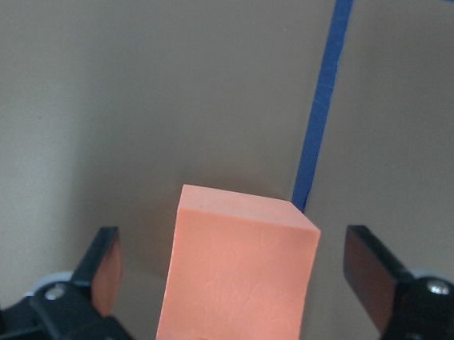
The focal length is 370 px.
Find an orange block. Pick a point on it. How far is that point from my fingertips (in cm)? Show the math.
Where the fingertips would meet: pixel (231, 237), depth ≈ 15.9 cm
Orange block: pixel (244, 248), depth ≈ 15.8 cm
Forward = object depth − fingertip depth = 15.8 − 15.9 = -0.1 cm
Right of the fingertips ≈ 0.5 cm
Down from the fingertips ≈ 0.4 cm
Distance = √(forward² + right² + down²) = √((-0.1)² + 0.5² + 0.4²) = 0.6 cm
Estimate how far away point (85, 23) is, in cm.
20.9
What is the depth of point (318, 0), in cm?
20.7
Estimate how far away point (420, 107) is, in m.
0.21
